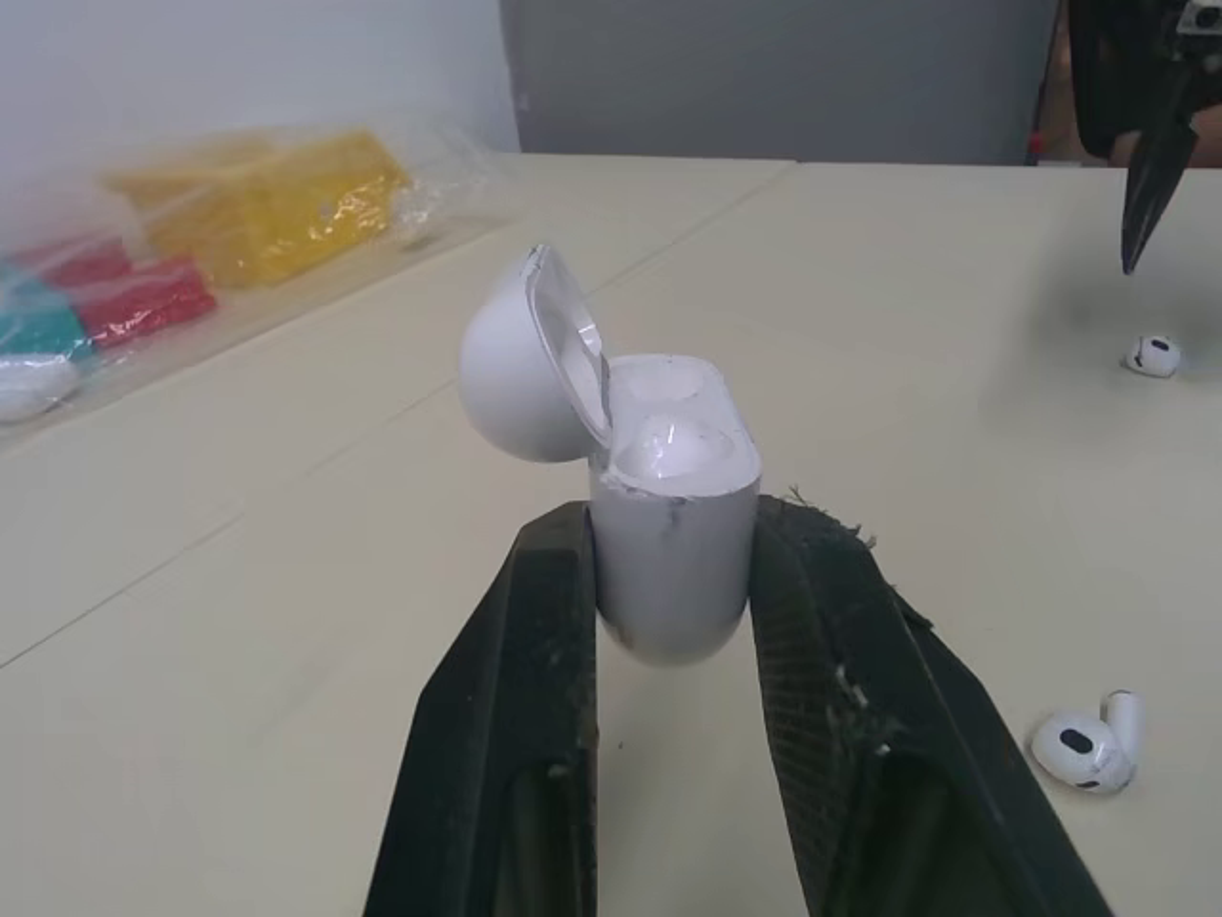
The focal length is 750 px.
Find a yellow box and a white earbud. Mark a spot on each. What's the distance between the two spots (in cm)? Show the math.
Yellow box: at (256, 209), depth ≈ 45.6 cm
White earbud: at (1089, 753), depth ≈ 14.8 cm
Offset in the image plane ≈ 37.8 cm
Depth offset = 45.6 − 14.8 = 30.8 cm
Straight-line distance = √(offset in the image plane² + depth offset²) = √(37.8² + 30.8²) = 48.8 cm
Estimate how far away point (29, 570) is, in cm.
25.5
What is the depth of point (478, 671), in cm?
6.6
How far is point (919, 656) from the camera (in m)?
0.065
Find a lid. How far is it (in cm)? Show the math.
Location: (531, 377)
Opposite edges: (506, 277), (556, 461)
Size in the image = √((556 − 506)² + (461 − 277)²) = 191 px
Actual size ≈ 2.2 cm
Distance = focal length × actual size / size in the image = 750 × 2.2 / 191 = 8.6 cm
